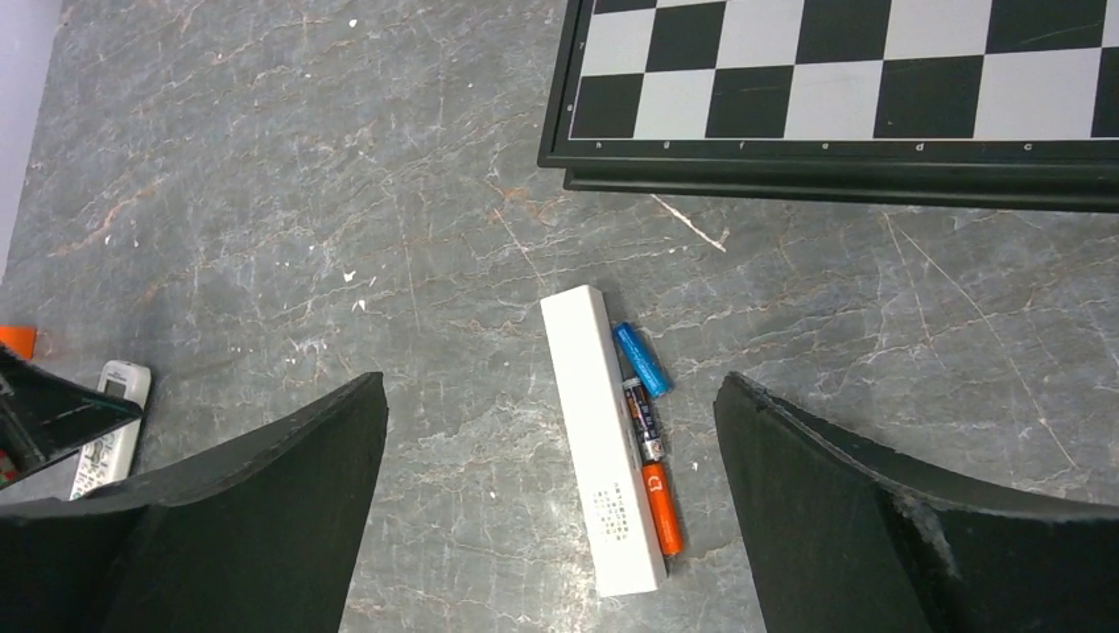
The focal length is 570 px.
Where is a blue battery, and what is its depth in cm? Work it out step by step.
Position in the image: (635, 350)
Edge pixels: (618, 324), (662, 393)
Size in pixels = sqrt((662 - 618)^2 + (393 - 324)^2) = 82 px
Actual size ≈ 4.2 cm
Depth = focal length * actual size / size in pixels = 570 * 4.2 / 82 = 29.2 cm
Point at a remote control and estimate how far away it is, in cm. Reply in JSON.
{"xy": [126, 379], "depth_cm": 46.4}
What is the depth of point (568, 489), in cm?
31.1
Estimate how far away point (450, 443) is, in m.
0.346
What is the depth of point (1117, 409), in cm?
22.3
